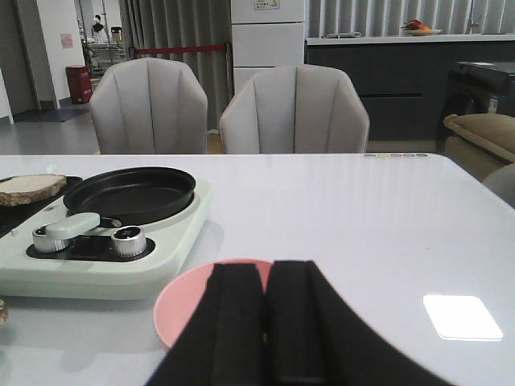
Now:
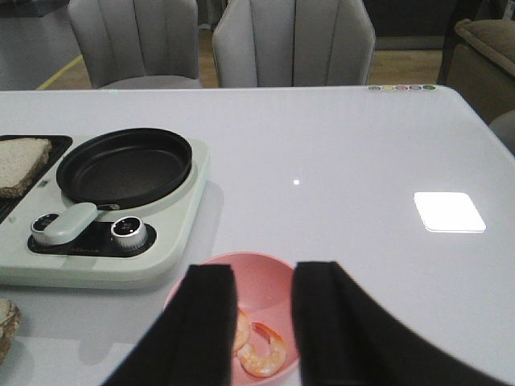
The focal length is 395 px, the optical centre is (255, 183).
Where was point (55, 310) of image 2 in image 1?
[43, 323]
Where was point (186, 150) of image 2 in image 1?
[189, 182]
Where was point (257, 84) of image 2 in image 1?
hidden
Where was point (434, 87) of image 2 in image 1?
[426, 154]
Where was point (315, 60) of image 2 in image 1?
[315, 143]
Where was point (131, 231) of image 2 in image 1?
[131, 236]
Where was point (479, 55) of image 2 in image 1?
[470, 144]
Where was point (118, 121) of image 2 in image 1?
hidden
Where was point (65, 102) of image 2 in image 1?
[78, 162]
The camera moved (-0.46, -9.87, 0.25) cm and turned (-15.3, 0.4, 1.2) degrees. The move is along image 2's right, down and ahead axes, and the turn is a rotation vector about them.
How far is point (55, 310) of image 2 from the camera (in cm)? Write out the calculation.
Match in image 1: (43, 323)
Lens distortion: small
Corrected for the turn = (43, 323) rotated by (15.3, -0.4, -1.2) degrees = (53, 217)
Disparity in y = 217 - 310 = -93 px
Pixels from centre = 217 - 183 = 34 px
Depth = (focal length · move down - pixels from centre · move ahead) / disparity = (395 · (-9.87) - 34 · 0.25) / (-93) = (-3898.65 - 8.5) / (-93) = -3907.15 / (-93) = 42.0 cm
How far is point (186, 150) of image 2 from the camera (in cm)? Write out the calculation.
Match in image 1: (189, 182)
Lens distortion: small
Corrected for the turn = (189, 182) rotated by (15.3, -0.4, -1.2) degrees = (183, 75)
Disparity in y = 75 - 150 = -75 px
Pixels from centre = 75 - 183 = -108 px
Depth = (focal length · move down - pixels from centre · move ahead) / disparity = (395 · (-9.87) - (-108) · 0.25) / (-75) = (-3898.65 - (-27)) / (-75) = -3871.65 / (-75) = 51.6 cm
